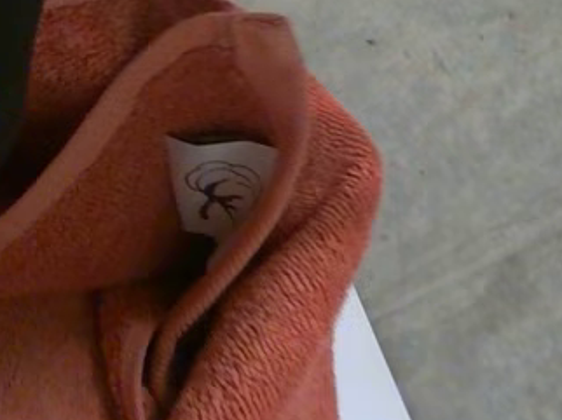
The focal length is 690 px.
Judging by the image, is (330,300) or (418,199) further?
(418,199)

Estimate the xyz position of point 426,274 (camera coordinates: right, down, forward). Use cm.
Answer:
(11.0, 4.9, 52.0)

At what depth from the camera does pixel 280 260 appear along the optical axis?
211 mm

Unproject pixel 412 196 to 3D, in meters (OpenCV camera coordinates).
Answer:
(0.104, -0.011, 0.537)

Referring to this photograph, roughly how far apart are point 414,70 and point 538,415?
28.0 cm

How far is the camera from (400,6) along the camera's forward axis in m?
0.579

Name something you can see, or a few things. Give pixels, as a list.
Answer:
- towel (77, 380)
- white label (219, 185)

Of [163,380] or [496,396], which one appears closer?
[163,380]

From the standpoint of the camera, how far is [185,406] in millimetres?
197

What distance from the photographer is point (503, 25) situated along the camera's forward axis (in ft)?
1.739

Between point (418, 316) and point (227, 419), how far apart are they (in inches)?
13.63

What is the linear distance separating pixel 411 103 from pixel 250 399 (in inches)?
15.88

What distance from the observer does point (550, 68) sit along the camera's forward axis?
0.505m

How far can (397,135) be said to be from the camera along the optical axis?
55.5 cm

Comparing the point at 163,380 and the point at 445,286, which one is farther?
the point at 445,286

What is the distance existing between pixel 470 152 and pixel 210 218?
0.345 m

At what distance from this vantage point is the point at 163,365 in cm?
21.8

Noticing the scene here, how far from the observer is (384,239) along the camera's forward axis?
54.1 centimetres
